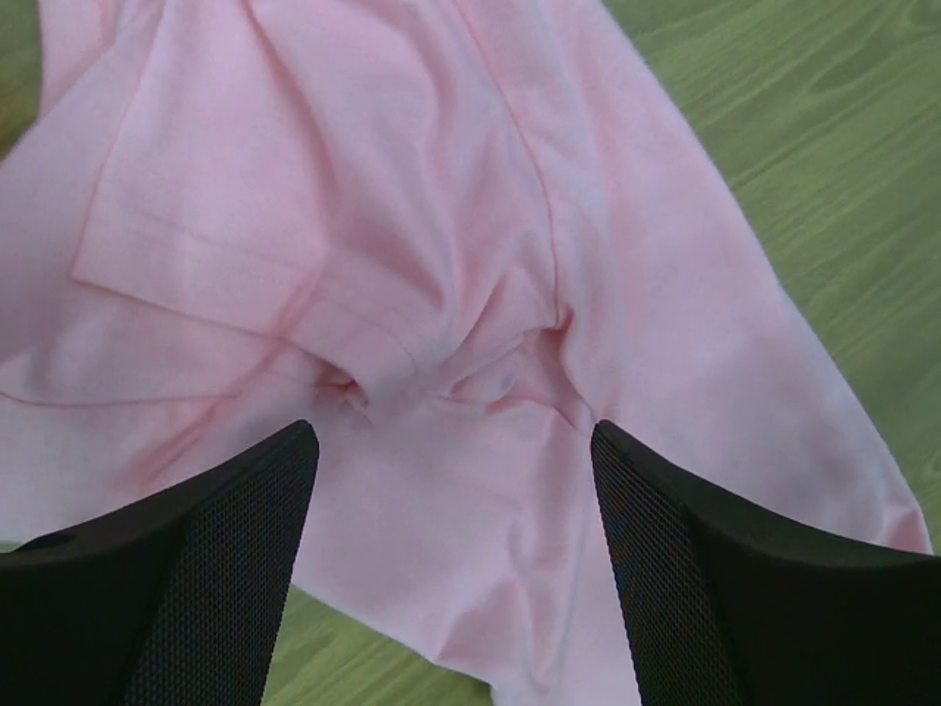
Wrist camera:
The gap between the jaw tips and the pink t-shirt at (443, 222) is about 75 millimeters.
